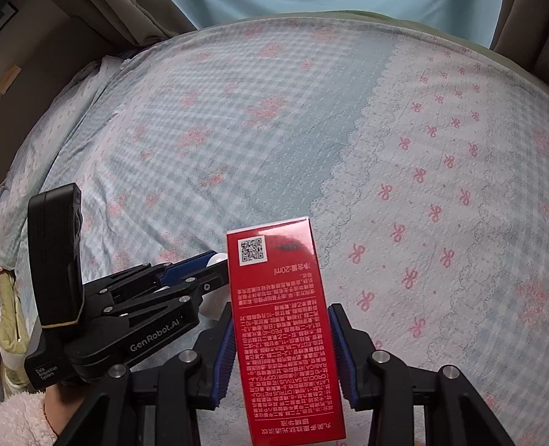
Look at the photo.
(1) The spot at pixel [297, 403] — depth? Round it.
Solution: 0.08 m
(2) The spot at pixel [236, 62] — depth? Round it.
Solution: 0.36 m
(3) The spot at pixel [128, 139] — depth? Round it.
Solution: 0.39 m
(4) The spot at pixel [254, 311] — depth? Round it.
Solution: 0.10 m
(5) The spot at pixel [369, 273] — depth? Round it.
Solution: 0.18 m
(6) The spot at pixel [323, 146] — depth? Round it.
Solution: 0.24 m
